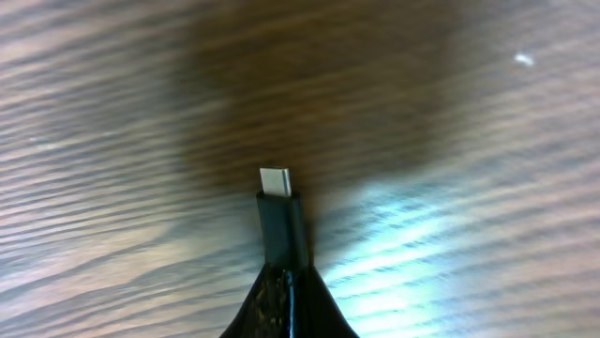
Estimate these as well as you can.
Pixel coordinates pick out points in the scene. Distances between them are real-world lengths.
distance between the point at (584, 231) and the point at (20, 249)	17.8 cm
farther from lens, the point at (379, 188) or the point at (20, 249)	the point at (20, 249)
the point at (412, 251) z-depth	9.2 cm
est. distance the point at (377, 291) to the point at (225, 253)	5.2 cm
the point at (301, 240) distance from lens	8.7 cm
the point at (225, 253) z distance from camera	9.8 cm
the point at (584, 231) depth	8.4 cm
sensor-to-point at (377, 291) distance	10.2 cm
